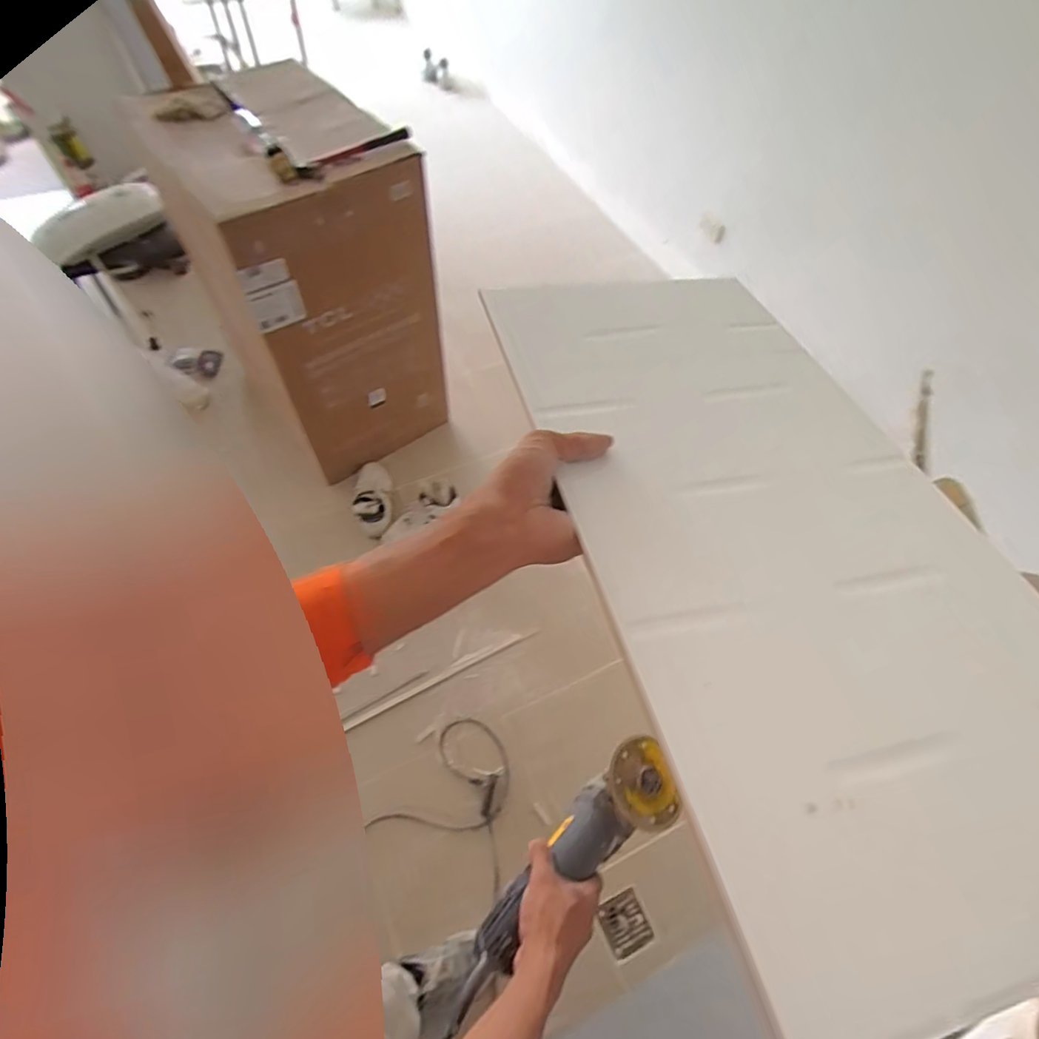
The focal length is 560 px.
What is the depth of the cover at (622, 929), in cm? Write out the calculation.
Opposite edges: (611, 896), (638, 952)
True size ≈ 14.0 cm
Size in pixels = √((638 - 611)² + (952 - 896)²) = 62 px
Distance = focal length · true size / size in pixels = 560 · 14.0 / 62 = 126.5 cm
